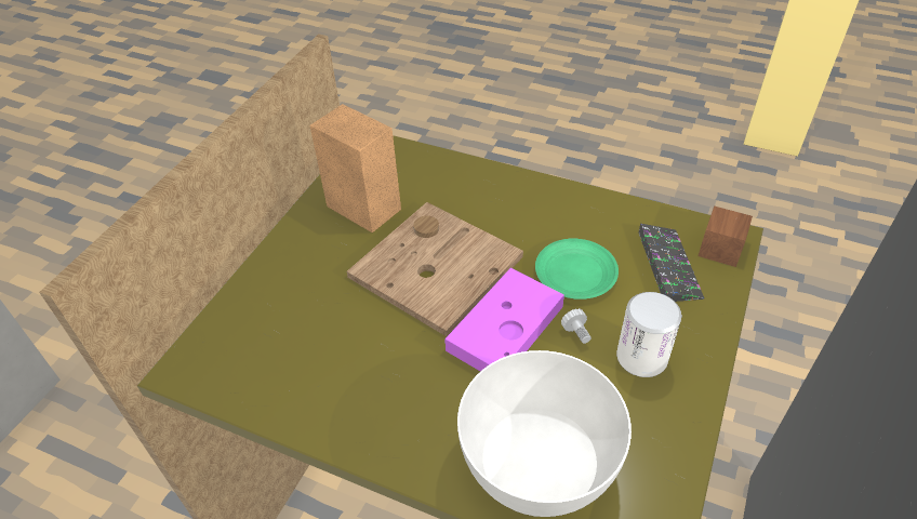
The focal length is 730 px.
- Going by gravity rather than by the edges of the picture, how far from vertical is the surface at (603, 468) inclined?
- 27 degrees
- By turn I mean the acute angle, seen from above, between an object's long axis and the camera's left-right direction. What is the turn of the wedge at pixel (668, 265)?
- 85 degrees
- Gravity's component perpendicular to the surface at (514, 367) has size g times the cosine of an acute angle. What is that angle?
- 82 degrees
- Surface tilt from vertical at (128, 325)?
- 0 degrees
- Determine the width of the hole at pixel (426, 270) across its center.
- 1.2 inches
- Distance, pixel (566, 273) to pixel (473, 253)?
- 6.1 inches
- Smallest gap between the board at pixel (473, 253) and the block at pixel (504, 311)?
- 0.5 inches
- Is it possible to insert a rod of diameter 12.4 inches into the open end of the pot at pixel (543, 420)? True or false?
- false
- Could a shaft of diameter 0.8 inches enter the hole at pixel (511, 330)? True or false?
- true
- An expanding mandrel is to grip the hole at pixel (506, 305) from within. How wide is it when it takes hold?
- 0.6 inches
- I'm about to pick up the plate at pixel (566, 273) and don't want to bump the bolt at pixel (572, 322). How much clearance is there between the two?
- 1.3 inches
